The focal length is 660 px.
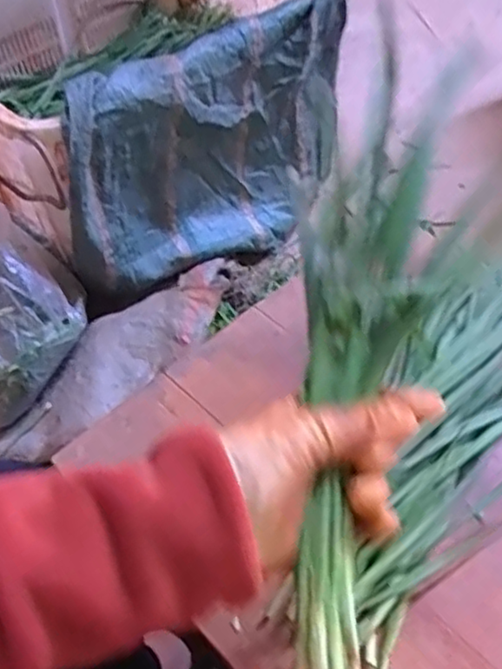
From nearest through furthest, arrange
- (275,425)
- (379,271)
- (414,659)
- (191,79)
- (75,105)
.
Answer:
(275,425) → (379,271) → (414,659) → (75,105) → (191,79)

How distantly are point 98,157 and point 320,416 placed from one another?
64.3 centimetres

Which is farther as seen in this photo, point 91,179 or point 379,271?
point 91,179

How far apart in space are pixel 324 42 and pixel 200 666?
0.888 m

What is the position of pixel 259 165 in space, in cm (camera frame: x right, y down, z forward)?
(1.2, -27.3, 108.2)

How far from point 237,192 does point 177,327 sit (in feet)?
0.903

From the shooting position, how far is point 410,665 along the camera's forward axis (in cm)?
42.1

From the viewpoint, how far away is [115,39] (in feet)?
4.283

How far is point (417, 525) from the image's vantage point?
1.469 ft

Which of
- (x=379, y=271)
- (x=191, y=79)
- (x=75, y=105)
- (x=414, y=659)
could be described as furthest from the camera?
(x=191, y=79)

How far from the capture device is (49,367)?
2.941 ft

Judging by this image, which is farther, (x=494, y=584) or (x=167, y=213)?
(x=167, y=213)

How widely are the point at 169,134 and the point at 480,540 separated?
67.7cm

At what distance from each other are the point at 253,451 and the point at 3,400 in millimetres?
686

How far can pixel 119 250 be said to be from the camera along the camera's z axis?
3.175 ft

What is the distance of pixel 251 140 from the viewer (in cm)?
104.3

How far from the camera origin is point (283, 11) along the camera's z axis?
973 millimetres

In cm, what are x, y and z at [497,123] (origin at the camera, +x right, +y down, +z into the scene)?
(53.5, -46.0, 149.3)

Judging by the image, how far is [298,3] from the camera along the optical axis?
0.983 m

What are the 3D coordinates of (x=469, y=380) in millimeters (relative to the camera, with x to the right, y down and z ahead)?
(172, 37, 533)

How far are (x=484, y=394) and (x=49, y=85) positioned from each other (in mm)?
979

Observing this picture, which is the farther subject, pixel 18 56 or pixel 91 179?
pixel 18 56

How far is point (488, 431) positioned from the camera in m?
0.510
